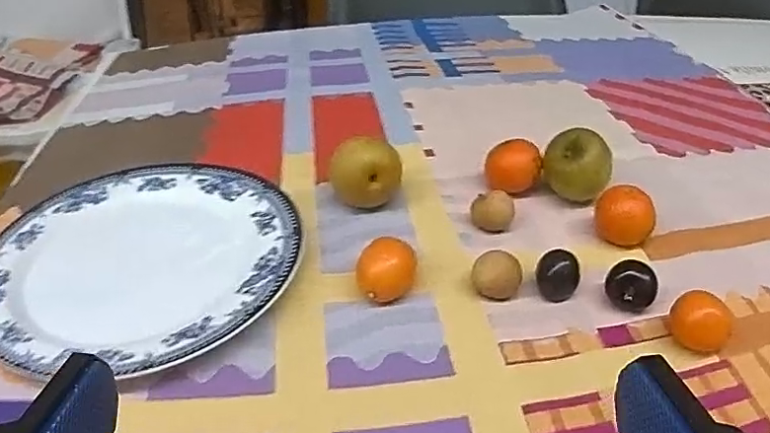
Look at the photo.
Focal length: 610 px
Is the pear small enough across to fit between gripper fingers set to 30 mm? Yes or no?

no

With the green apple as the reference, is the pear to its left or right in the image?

left

